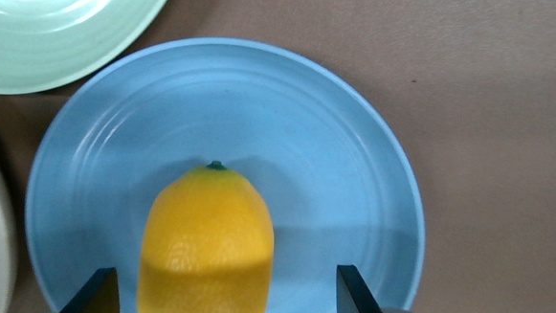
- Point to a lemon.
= (208, 257)
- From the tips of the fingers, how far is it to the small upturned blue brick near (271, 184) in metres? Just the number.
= Not in frame
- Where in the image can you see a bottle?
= Not in this picture
